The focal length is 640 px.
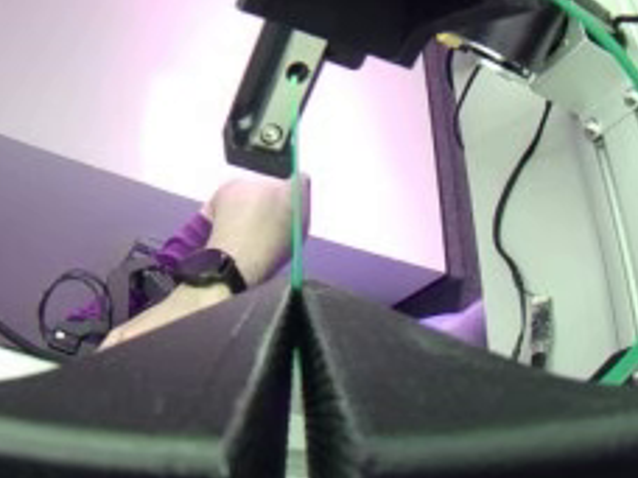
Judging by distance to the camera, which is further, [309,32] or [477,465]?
[309,32]

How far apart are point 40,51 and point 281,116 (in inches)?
52.50

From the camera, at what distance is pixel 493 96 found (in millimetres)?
589

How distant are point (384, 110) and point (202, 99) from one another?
0.532 m

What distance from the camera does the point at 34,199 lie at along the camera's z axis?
1.358 metres

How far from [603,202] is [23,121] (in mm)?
1182

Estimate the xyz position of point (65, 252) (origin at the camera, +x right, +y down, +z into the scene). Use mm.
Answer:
(-641, 52, 1536)

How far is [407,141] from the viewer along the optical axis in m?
1.742

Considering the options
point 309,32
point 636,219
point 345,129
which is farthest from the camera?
point 345,129

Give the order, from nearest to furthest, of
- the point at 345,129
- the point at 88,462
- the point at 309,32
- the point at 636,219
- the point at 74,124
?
the point at 88,462 → the point at 309,32 → the point at 636,219 → the point at 74,124 → the point at 345,129

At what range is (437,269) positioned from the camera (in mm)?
1637

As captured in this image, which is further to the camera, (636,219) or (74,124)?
(74,124)

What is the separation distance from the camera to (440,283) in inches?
66.71

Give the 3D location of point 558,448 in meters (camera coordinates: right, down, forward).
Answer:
(0.017, 0.016, 0.043)

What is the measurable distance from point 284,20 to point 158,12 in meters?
1.503

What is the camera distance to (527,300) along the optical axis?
18.72 inches

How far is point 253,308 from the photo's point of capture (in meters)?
0.089

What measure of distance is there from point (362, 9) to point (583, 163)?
0.333 m

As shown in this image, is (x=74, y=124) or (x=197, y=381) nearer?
(x=197, y=381)

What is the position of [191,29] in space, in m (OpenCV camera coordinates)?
(-0.326, -0.529, 1.535)

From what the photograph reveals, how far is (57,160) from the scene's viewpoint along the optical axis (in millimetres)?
1251

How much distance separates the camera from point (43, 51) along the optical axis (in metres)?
1.300

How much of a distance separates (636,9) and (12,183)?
1.290 meters
